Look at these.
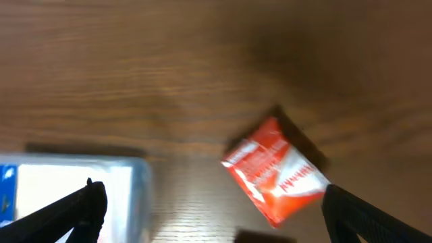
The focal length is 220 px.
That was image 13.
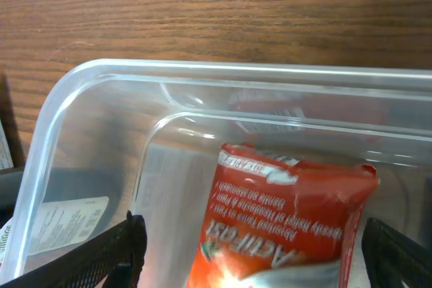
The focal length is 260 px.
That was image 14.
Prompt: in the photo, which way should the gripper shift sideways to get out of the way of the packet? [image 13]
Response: left

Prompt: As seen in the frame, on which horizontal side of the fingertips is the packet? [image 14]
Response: right

